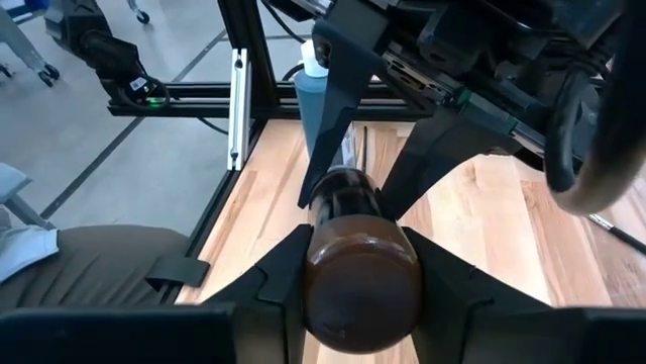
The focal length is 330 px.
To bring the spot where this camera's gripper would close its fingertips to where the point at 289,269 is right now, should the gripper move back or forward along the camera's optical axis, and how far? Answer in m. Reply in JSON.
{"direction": "back", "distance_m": 0.035}

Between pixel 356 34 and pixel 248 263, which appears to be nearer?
pixel 356 34

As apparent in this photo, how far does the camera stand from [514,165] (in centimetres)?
36.5

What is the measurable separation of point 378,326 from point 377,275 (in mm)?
13

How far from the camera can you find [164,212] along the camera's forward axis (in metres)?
1.521

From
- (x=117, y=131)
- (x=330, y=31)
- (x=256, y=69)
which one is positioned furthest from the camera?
(x=117, y=131)

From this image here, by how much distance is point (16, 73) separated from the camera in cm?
288.1

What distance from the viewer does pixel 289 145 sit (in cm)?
44.0

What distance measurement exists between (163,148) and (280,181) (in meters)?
1.722

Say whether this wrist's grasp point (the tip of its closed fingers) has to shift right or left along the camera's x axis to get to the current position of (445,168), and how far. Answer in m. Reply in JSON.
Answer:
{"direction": "right", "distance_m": 0.042}

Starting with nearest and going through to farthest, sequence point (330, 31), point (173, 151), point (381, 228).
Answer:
point (381, 228), point (330, 31), point (173, 151)

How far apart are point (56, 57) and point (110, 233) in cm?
344.3

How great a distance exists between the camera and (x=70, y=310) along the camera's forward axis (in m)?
0.035

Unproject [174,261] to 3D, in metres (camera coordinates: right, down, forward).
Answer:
(-0.147, 0.077, 0.323)

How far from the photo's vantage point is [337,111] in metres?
0.139

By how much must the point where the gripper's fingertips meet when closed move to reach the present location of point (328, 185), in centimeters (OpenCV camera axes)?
(-0.9, -1.8, 1.5)

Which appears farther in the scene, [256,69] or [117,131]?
[117,131]

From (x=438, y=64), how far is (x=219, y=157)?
1734 mm

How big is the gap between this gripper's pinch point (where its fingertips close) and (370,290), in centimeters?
3.2

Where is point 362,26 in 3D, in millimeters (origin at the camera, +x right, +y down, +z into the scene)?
(16, -61, 128)

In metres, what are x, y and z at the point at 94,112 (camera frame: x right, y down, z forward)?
(-1.587, -0.486, 2.259)

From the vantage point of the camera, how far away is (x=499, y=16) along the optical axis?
11.3 centimetres

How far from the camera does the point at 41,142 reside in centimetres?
208.2

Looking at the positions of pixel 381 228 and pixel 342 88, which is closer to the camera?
pixel 381 228

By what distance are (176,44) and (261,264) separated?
3293 millimetres

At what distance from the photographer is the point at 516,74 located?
0.131 metres

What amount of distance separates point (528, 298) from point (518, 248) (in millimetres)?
273
